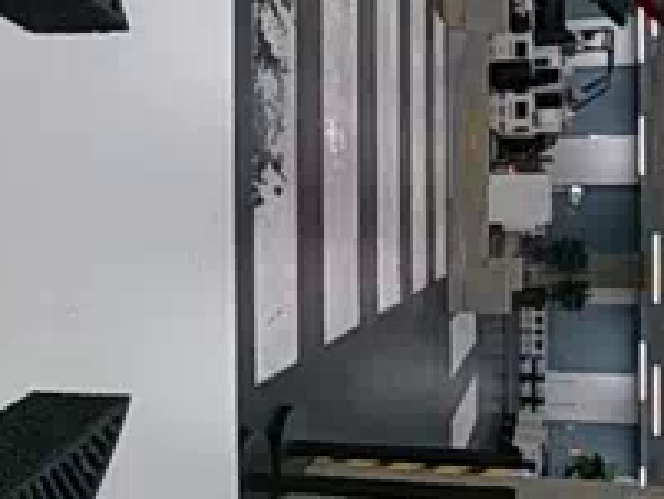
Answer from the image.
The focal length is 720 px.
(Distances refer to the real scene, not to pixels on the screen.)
**Point <222, 421> from point <295, 14>, distance? Roughly is fine. Reply in plain English.**
Measured point to point, point <222, 421> and point <295, 14> are 2.4 metres apart.

**Point <480, 173> from point <61, 345>, distance? Roughly is fine. Reply in plain English.**
Measured point to point, point <480, 173> and point <61, 345> are 7.1 metres apart.

**Point <602, 213> from point <180, 18>, distance? Roughly is fine. Reply in plain English.**
Measured point to point, point <602, 213> and point <180, 18> are 13.4 metres apart.

**between point <295, 14> and point <61, 345> which is further from camera
Reply in plain English.**
Out of point <295, 14> and point <61, 345>, the one further from the camera is point <295, 14>.

**If I'm looking through this camera, how far away is point <447, 44>? Roughly is fine. Reply in plain English.**
The range from the camera to point <447, 44> is 6.3 metres.

